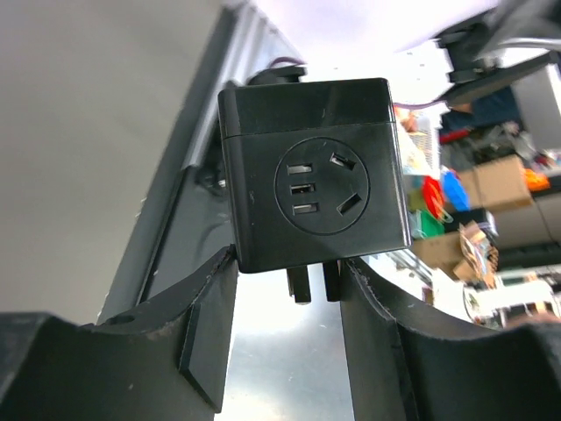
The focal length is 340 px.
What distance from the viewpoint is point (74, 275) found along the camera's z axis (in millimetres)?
323

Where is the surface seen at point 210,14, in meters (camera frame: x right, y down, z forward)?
(-0.123, -0.327, 0.565)

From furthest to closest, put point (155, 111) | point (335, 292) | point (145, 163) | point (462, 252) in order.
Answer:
point (462, 252)
point (155, 111)
point (145, 163)
point (335, 292)

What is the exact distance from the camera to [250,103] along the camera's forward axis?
4.17 inches

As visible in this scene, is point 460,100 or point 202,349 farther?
point 460,100

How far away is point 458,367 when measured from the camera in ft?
0.155

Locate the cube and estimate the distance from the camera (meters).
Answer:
(307, 183), 0.108 meters

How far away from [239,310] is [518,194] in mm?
4301

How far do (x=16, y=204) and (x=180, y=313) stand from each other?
1.019 ft

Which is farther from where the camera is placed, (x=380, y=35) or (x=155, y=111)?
(x=380, y=35)

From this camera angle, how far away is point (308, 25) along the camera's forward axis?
0.678 meters

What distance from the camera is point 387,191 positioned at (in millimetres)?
111

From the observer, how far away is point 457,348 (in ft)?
0.143

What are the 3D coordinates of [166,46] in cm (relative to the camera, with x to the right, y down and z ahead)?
(-16.6, -23.2, 47.7)

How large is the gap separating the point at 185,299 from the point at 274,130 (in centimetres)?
5.6

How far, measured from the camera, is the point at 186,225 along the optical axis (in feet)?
1.404

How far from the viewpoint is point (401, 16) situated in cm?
63.7

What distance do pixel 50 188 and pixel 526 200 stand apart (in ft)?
14.988
